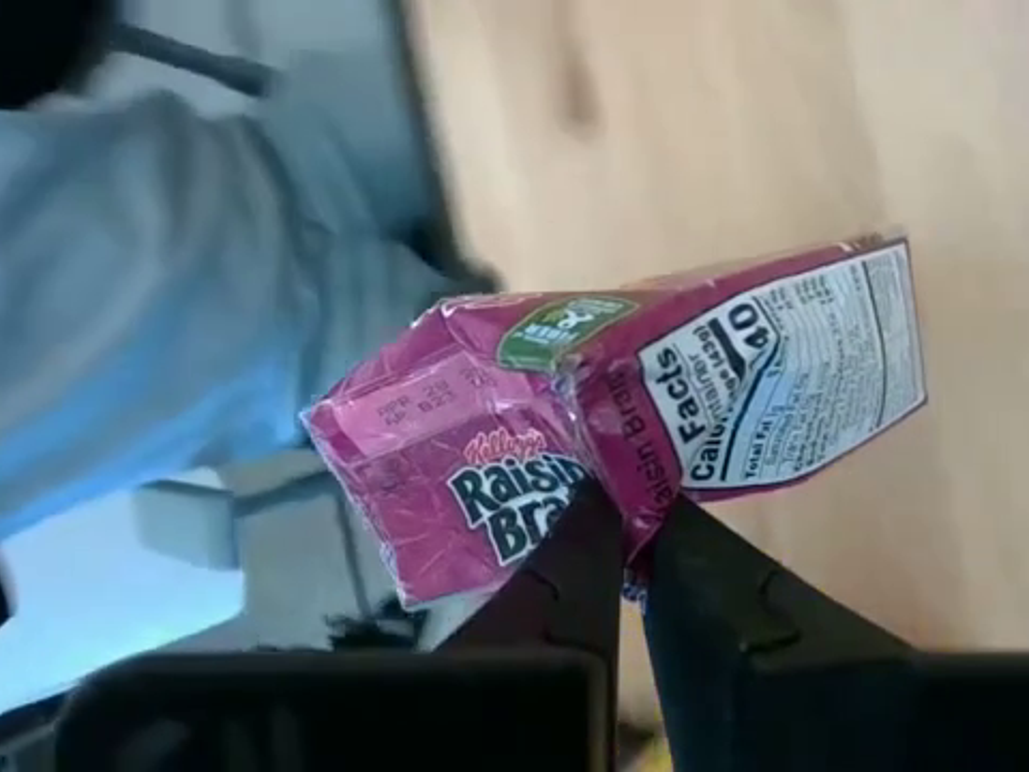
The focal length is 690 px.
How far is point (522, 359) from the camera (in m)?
0.10
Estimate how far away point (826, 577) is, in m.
0.24
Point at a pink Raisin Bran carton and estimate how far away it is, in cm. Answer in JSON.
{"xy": [695, 384], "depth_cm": 9.6}
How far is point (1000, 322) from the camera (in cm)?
19.0
